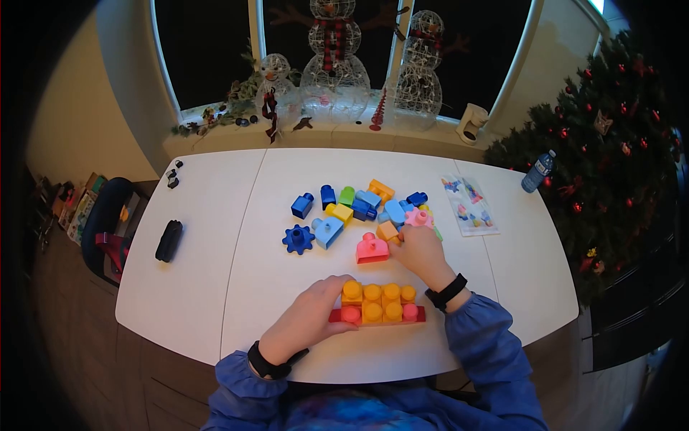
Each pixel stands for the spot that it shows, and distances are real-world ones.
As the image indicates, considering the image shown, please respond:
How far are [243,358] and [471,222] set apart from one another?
579mm

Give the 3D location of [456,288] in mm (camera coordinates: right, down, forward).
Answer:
(163, 110, 318)

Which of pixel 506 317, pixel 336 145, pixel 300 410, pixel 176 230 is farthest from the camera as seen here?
pixel 336 145

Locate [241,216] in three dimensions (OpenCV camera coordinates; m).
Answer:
(-0.269, -0.007, 0.474)

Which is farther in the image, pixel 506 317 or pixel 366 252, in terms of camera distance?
pixel 366 252

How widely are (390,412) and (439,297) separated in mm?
238

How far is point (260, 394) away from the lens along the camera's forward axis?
0.217 meters

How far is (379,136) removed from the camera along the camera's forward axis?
1.261m

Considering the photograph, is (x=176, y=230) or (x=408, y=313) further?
(x=176, y=230)

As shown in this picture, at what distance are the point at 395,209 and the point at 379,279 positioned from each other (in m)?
0.159

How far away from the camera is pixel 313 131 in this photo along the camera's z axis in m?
1.232

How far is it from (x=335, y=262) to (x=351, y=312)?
0.448 ft

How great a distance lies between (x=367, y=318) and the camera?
314 millimetres

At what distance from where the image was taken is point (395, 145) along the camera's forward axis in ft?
4.344

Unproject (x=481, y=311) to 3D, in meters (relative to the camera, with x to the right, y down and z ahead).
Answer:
(0.196, 0.142, 0.282)

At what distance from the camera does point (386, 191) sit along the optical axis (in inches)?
20.04

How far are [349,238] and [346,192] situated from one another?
0.362 ft

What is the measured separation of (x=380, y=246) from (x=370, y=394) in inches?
12.93

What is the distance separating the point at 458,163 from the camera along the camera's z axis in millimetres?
644

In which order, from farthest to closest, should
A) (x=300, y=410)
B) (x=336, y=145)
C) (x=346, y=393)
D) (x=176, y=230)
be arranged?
(x=336, y=145)
(x=176, y=230)
(x=346, y=393)
(x=300, y=410)

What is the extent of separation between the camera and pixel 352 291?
0.303 metres

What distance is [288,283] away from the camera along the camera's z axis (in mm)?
403

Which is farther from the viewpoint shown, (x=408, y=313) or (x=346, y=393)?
(x=346, y=393)
